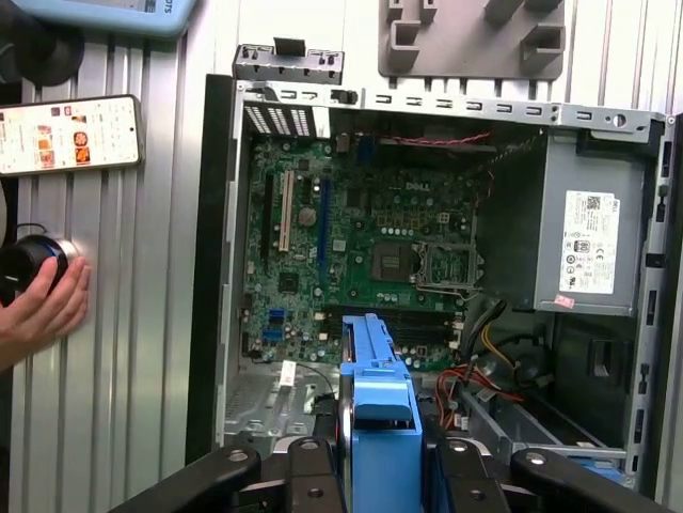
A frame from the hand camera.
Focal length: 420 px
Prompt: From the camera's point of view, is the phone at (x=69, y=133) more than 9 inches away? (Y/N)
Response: Y.

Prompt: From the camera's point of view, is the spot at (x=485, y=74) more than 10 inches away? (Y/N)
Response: Y.

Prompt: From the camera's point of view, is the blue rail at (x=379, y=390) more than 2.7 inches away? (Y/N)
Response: Y.

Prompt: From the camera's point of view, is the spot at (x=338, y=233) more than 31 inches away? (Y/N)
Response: N.

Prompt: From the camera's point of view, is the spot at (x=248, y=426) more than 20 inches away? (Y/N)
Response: N.

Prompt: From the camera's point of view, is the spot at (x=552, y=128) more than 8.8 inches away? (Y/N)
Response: Y.

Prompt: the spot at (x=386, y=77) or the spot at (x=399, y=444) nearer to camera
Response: Out of the spot at (x=386, y=77) and the spot at (x=399, y=444), closest to the camera is the spot at (x=399, y=444).

